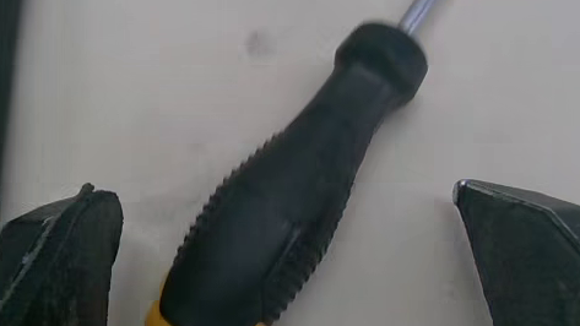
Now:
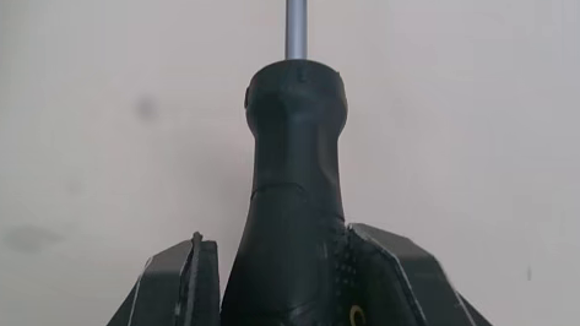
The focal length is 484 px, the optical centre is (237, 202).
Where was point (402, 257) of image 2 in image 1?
on the gripper
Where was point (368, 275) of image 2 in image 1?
on the gripper
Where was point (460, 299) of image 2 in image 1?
on the gripper
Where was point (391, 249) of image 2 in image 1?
on the gripper
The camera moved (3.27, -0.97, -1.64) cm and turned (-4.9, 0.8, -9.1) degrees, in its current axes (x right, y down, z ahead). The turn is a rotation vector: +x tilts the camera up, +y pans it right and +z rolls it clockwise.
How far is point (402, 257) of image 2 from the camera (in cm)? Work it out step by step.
Match in image 1: it moves with the camera, so can't triangulate
Depth ≈ 7.4 cm
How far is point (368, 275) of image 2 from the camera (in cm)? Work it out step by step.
Match in image 1: it moves with the camera, so can't triangulate
Depth ≈ 8.0 cm
